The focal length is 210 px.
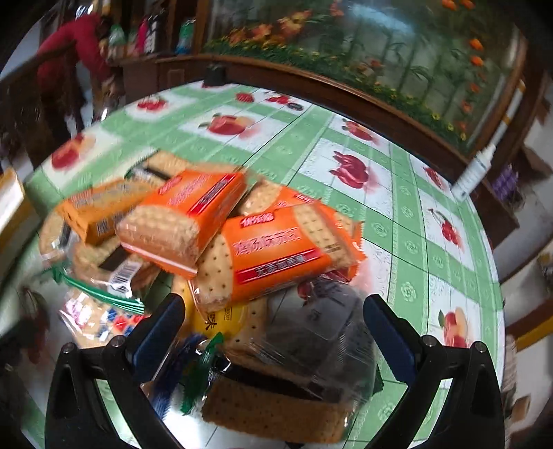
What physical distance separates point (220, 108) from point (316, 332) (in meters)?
0.390

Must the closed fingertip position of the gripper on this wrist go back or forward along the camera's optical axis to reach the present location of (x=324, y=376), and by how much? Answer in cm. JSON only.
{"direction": "back", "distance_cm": 3.3}

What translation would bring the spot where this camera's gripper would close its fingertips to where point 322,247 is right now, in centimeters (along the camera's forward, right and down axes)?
(1.3, 3.2, -2.7)

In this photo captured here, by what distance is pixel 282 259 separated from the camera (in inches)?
5.16

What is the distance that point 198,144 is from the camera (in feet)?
0.842

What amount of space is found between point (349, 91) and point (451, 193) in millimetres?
777

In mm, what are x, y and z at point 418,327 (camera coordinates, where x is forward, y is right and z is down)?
(161, 144, 94)

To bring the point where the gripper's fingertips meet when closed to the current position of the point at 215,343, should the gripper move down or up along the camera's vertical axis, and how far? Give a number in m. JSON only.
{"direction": "down", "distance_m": 0.025}

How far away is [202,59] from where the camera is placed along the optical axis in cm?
90.8

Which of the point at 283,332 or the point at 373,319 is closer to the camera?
the point at 373,319

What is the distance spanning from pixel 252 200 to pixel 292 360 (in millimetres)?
133

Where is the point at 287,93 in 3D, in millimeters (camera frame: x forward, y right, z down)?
(962, 74, -746)

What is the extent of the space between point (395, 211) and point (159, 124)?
38.5 cm

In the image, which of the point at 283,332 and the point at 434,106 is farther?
the point at 434,106

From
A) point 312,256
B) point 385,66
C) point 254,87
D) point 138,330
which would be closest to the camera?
point 138,330

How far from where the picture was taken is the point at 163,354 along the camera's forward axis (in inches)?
2.90

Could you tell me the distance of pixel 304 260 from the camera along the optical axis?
0.133 metres

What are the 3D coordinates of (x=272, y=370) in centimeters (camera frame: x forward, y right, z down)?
(9.6, -0.1, 7.3)

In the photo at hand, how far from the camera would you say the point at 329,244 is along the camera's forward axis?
0.474 feet

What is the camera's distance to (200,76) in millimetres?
1000

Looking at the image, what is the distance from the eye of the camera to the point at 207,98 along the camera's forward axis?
0.369 metres

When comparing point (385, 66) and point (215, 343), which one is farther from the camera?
point (385, 66)

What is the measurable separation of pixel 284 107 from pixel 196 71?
1.070 m

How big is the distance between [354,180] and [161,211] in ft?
0.818

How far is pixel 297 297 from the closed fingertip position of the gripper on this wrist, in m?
0.016

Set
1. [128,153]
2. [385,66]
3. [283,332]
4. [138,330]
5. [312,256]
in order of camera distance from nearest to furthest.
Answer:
[138,330]
[283,332]
[312,256]
[128,153]
[385,66]

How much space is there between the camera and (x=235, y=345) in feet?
0.363
